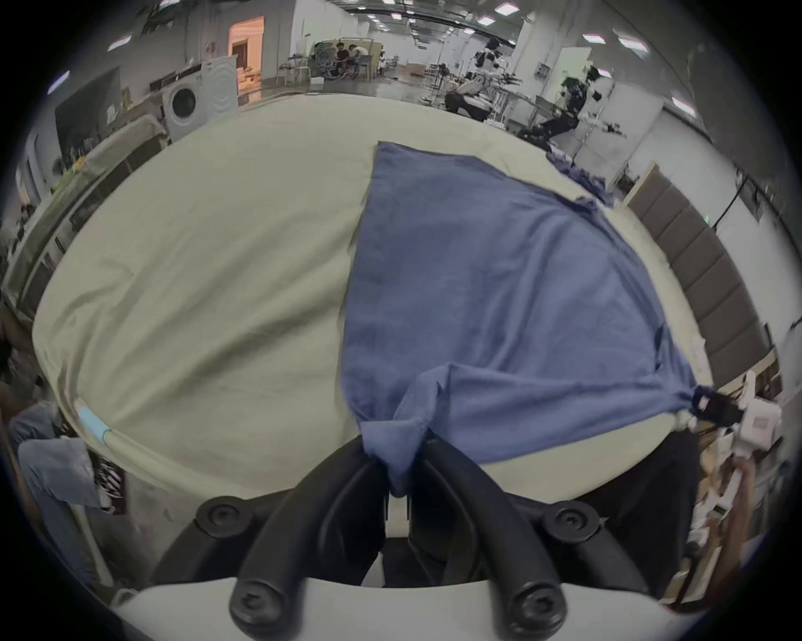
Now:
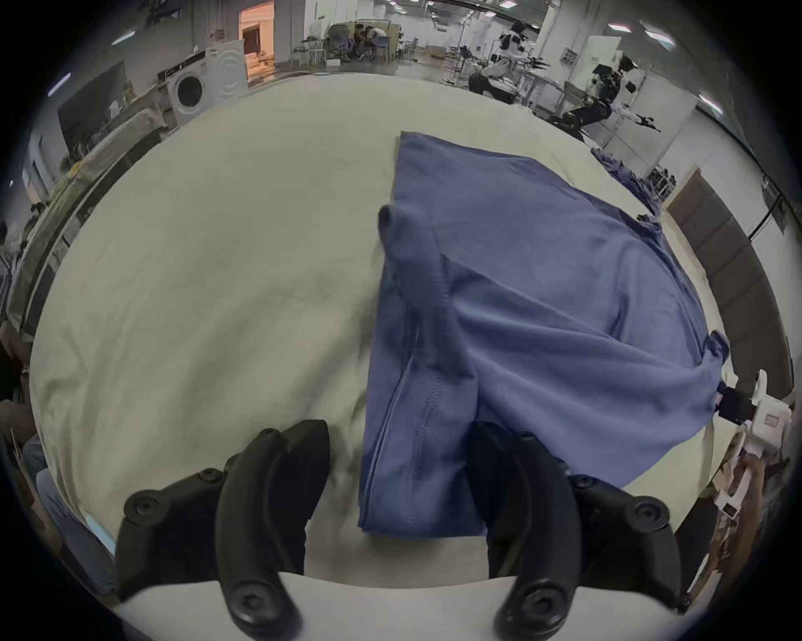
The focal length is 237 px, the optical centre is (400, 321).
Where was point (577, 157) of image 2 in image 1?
[527, 158]
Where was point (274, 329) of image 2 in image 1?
[316, 220]
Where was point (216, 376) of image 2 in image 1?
[276, 239]
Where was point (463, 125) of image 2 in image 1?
[431, 135]
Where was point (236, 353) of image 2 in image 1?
[291, 229]
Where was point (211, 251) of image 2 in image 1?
[267, 187]
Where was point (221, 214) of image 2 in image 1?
[269, 170]
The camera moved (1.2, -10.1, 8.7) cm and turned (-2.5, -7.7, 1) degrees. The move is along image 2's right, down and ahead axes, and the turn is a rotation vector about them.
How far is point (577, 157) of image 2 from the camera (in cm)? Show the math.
In image 1: (527, 158)
Lens distortion: too large to triangulate
Estimated depth ≈ 36.6 cm
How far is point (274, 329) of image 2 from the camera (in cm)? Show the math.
In image 1: (316, 220)
Lens distortion: too large to triangulate
Estimated depth ≈ 10.8 cm
